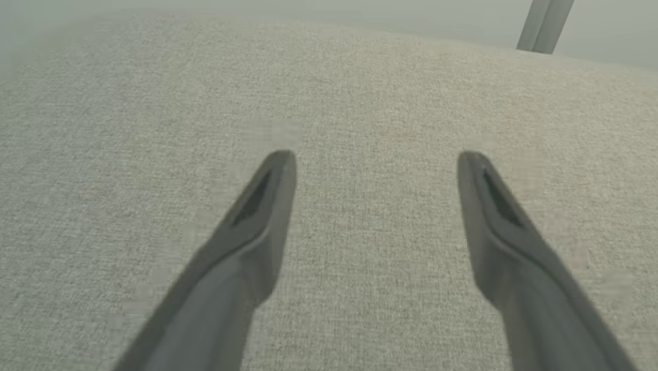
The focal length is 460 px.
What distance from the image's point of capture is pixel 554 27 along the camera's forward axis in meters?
0.717

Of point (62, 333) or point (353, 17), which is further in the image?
point (353, 17)

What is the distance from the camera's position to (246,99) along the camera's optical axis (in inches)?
12.62

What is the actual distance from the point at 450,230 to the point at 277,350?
0.108 metres

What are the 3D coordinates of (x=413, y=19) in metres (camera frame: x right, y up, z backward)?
(0.143, 0.277, -0.715)

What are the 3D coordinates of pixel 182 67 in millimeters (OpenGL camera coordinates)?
(-112, 93, -352)

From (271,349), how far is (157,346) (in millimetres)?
132

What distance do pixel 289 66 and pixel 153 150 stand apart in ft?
0.456

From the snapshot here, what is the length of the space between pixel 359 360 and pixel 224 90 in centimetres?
21.5

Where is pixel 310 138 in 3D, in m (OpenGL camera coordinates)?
(-0.010, 0.032, -0.291)

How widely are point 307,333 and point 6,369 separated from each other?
0.115 metres

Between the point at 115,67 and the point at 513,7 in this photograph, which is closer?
the point at 115,67

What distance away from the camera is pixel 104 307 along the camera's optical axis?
202 millimetres

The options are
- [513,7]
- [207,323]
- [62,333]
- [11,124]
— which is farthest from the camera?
[513,7]

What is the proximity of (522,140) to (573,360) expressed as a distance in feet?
0.878

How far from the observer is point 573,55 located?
0.748 m

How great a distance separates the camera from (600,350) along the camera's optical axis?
6.3cm

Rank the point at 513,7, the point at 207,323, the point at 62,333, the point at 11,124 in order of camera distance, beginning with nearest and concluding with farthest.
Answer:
the point at 207,323, the point at 62,333, the point at 11,124, the point at 513,7

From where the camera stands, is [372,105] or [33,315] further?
[372,105]

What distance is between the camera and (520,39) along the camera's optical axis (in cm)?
73.0

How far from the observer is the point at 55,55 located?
1.222ft

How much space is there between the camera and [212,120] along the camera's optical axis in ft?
0.981

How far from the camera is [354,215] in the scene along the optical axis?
244 millimetres
